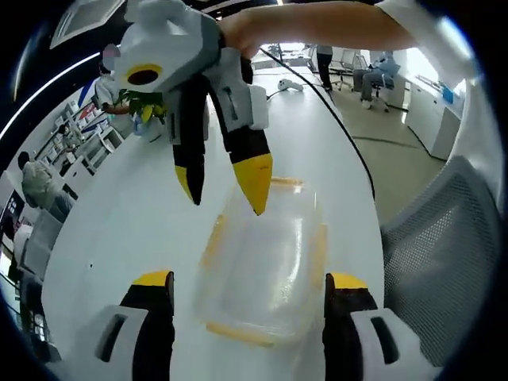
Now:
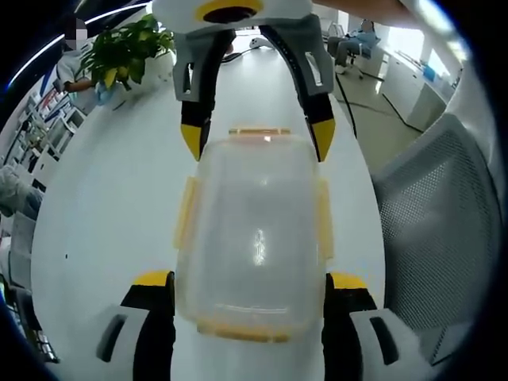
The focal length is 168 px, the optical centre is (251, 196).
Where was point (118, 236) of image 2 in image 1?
[146, 260]
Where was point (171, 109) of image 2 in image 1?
hidden
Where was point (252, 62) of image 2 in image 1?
[280, 105]
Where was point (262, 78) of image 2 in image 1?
[287, 126]
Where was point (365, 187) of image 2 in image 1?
[373, 238]
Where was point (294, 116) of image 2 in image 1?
[313, 167]
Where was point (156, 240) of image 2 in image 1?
[181, 270]
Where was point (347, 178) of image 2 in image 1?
[356, 230]
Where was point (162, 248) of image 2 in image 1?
[185, 278]
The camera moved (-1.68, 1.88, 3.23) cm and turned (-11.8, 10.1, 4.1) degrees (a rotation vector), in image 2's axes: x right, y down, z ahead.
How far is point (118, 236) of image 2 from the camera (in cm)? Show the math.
Match in image 1: (146, 260)
Lens distortion: too large to triangulate
Depth by eye ≈ 19.6 cm
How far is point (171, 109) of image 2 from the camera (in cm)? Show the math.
Match in image 1: hidden, so can't triangulate
Depth by eye ≈ 32.9 cm
